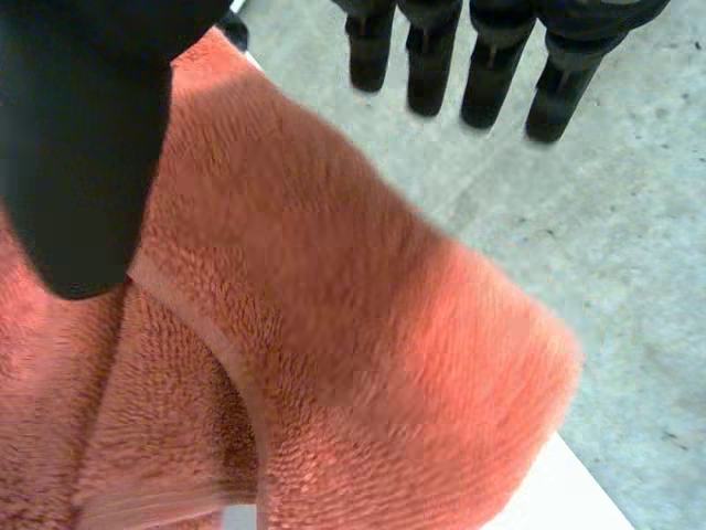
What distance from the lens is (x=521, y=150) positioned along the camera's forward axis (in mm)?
601

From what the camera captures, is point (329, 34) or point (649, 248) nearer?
point (649, 248)

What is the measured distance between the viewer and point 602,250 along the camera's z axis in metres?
0.554

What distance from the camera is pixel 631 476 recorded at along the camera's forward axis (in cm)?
54.2

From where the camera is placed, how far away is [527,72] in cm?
59.5

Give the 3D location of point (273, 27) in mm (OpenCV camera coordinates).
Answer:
(-145, -446, 822)

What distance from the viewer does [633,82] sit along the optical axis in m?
0.533

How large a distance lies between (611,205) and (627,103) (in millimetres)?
128

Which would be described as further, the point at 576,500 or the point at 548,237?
the point at 548,237

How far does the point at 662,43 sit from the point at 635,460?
0.512 m

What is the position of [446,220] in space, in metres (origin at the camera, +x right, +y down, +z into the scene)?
(0.146, -0.062, 0.658)

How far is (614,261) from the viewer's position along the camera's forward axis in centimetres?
54.7

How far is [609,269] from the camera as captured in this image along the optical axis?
55.0cm

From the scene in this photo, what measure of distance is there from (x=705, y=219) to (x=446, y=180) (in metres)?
0.319

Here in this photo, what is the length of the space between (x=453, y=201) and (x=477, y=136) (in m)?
0.099

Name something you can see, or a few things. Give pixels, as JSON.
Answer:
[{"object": "towel", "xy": [332, 332]}]

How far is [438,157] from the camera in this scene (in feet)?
2.172
